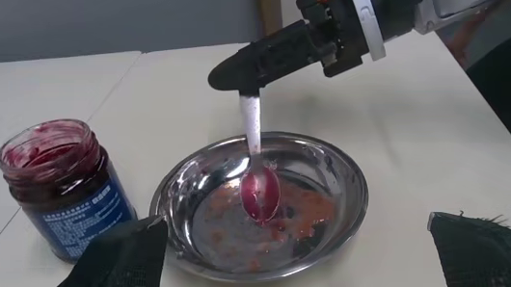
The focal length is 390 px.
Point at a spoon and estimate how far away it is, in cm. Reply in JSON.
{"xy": [259, 188], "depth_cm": 25.7}
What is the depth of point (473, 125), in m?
0.32
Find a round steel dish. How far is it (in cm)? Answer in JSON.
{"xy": [218, 244], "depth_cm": 24.8}
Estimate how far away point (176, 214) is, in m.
0.26
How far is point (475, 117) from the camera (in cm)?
33.3
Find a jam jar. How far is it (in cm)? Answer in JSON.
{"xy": [60, 175], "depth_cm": 20.8}
